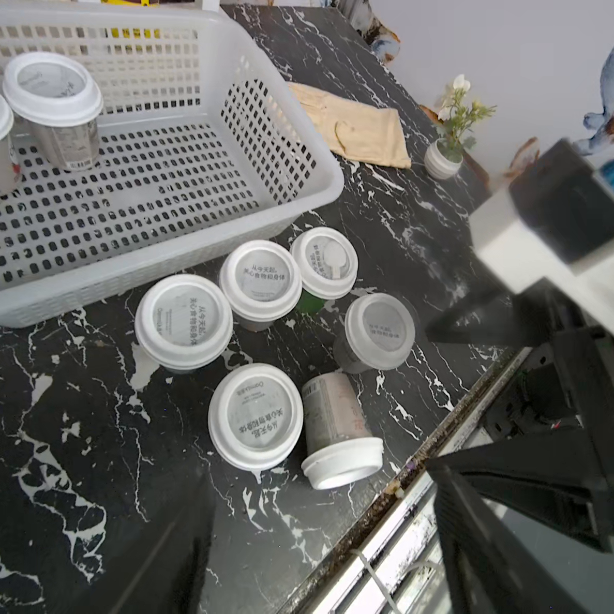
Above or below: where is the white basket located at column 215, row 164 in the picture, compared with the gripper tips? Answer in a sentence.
The white basket located at column 215, row 164 appears above the gripper tips in the picture.

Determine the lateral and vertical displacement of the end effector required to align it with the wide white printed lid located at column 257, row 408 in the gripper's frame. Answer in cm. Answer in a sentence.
The alignment correction needed for the wide white printed lid located at column 257, row 408 in the tool frame is 5 centimeters left and 10 centimeters down.

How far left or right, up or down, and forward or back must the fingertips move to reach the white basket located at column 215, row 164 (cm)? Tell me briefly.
Approximately 14 centimeters left, 3 centimeters up and 39 centimeters forward.

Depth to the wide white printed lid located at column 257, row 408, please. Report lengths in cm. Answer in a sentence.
The camera is 27 centimeters from the wide white printed lid located at column 257, row 408.

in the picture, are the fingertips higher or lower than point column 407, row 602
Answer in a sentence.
In the picture, the fingertips appear higher than point column 407, row 602.

